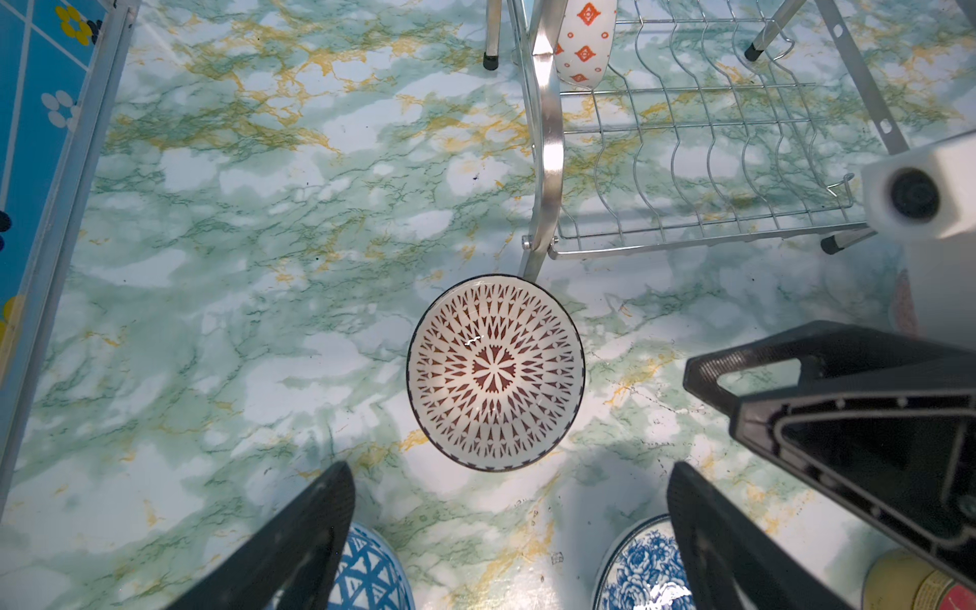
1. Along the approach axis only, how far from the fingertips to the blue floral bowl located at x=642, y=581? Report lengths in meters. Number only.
0.062
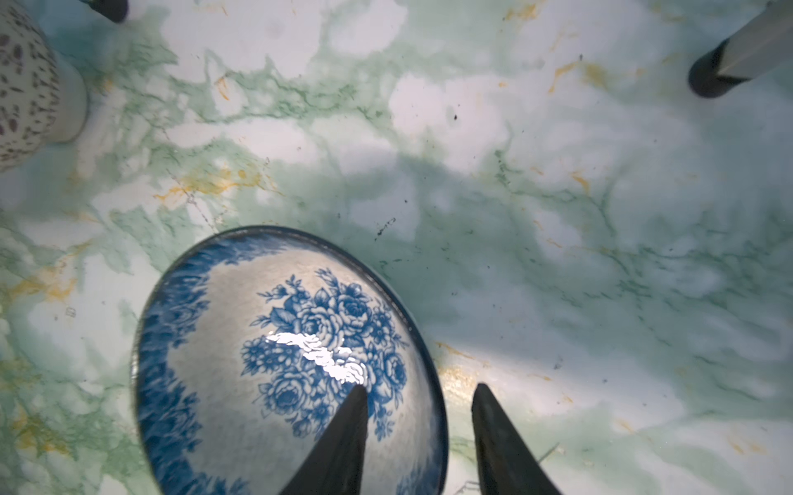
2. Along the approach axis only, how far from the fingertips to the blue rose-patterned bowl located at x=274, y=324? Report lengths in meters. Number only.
0.040
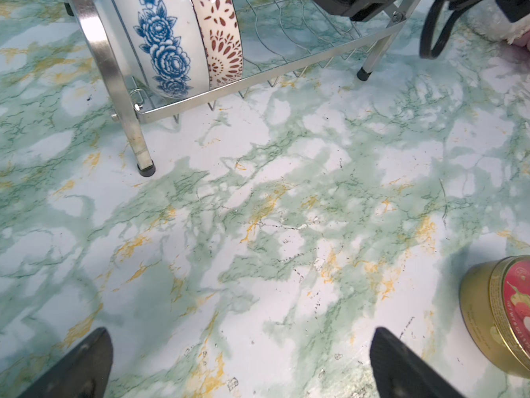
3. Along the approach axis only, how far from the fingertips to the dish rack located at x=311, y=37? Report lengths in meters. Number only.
0.377
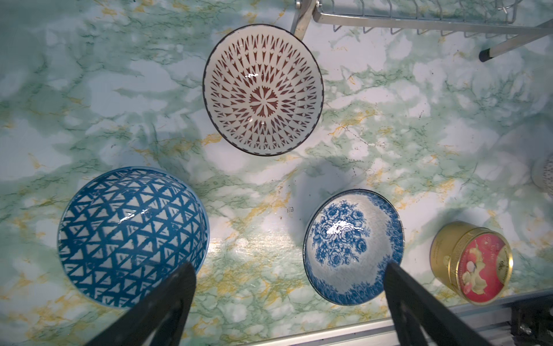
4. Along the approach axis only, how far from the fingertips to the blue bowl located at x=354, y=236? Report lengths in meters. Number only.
0.127
